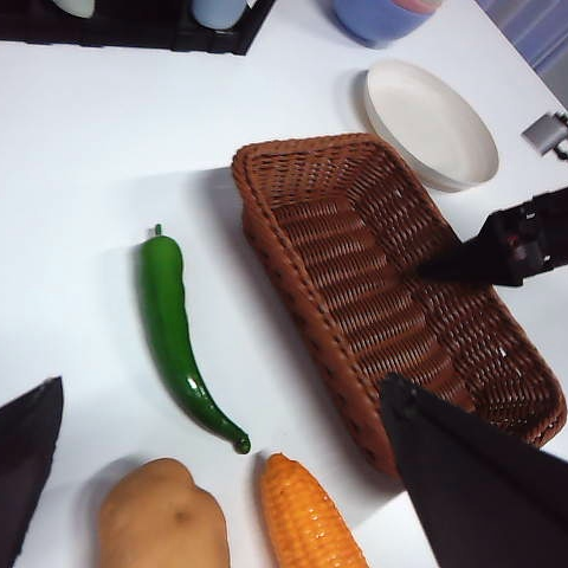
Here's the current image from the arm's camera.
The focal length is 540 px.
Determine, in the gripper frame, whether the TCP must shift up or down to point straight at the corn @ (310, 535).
Down
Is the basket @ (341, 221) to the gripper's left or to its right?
Right
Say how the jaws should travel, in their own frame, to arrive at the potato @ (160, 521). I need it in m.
0.030 metres to the left, then 0.126 metres down, then 0.089 metres forward
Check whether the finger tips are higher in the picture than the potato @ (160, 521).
Yes
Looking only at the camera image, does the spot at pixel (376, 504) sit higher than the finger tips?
No
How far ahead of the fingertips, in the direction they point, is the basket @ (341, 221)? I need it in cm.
Around 36.2 centimetres
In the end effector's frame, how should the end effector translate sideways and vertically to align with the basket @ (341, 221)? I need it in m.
0.107 metres to the right, then 0.046 metres down
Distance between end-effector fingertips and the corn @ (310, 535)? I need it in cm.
Around 21.2 centimetres
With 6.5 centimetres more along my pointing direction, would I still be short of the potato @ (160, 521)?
Yes
